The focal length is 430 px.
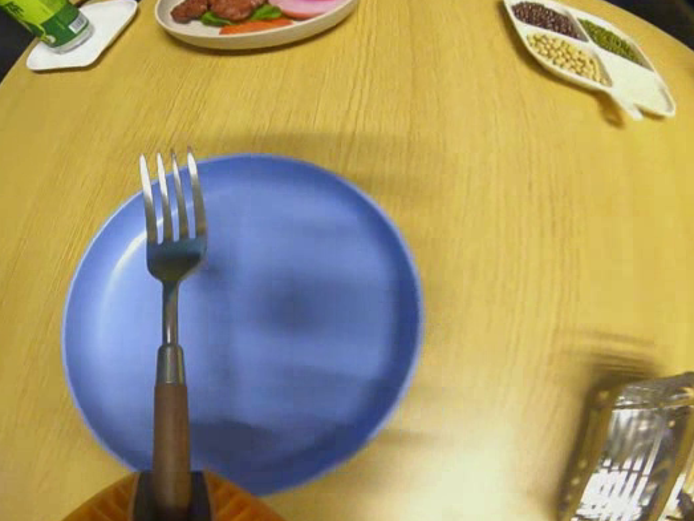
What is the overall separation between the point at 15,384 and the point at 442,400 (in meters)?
0.28

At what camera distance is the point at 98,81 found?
1.125 ft

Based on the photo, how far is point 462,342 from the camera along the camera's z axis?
0.737 ft

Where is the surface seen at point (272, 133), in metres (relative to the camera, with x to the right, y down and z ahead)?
(-0.045, -0.101, 0.290)

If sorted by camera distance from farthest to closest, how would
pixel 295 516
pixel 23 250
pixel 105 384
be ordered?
1. pixel 23 250
2. pixel 105 384
3. pixel 295 516

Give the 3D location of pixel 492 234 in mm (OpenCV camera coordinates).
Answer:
(88, -19, 248)

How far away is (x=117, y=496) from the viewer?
0.10 meters

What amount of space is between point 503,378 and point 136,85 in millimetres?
379

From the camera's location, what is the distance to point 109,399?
208 millimetres

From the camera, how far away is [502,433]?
0.668ft

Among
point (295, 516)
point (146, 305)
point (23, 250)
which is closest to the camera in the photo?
point (295, 516)

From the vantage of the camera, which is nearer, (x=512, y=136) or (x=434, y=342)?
(x=434, y=342)

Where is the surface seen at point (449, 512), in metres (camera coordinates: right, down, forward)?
(0.067, 0.140, 0.188)

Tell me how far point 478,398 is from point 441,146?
0.563 ft

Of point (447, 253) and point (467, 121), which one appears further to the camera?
point (467, 121)

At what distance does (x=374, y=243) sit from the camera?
0.786ft

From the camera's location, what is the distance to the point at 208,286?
0.791ft

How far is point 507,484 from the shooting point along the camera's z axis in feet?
0.63

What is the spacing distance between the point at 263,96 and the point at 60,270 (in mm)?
214

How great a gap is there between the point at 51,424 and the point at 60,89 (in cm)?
37.6

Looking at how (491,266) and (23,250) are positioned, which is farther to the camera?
(23,250)

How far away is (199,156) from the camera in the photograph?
28.9cm

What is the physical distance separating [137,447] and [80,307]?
102 mm
